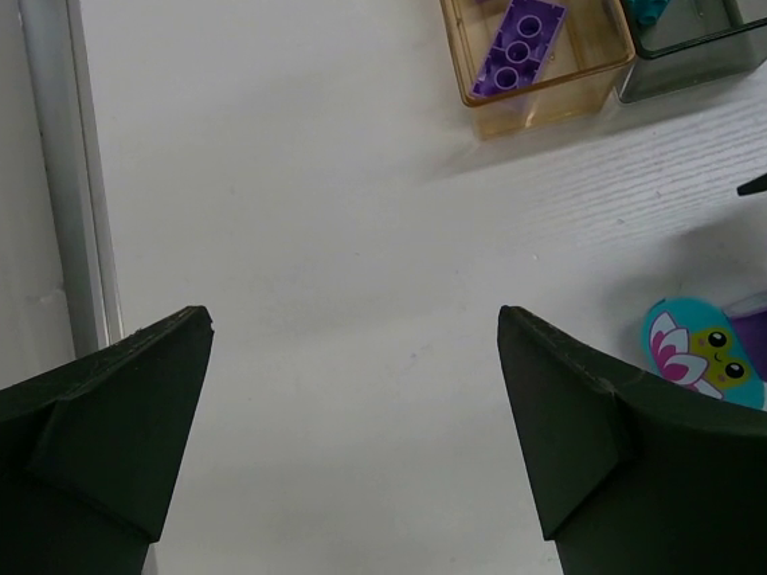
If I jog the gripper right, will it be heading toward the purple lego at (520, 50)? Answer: yes
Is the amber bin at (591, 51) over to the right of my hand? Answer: yes
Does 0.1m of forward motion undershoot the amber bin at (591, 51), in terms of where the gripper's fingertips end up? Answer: yes
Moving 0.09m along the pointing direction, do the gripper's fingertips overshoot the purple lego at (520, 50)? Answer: no
